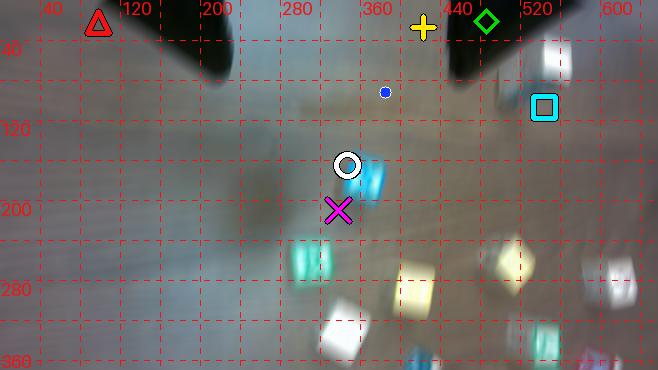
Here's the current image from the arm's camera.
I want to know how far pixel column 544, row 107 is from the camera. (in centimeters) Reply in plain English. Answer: Looks like 35.9 cm.
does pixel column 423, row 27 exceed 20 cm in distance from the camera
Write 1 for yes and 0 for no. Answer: 1
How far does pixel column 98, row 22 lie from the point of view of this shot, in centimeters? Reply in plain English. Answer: Depth: 26.0 cm.
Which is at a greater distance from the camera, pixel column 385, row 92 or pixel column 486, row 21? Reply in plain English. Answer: Pixel column 385, row 92, by depth.
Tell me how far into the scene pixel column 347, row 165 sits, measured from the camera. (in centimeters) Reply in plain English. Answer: Maybe 29.4 cm.
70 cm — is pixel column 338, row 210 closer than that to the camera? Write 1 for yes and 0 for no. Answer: 1
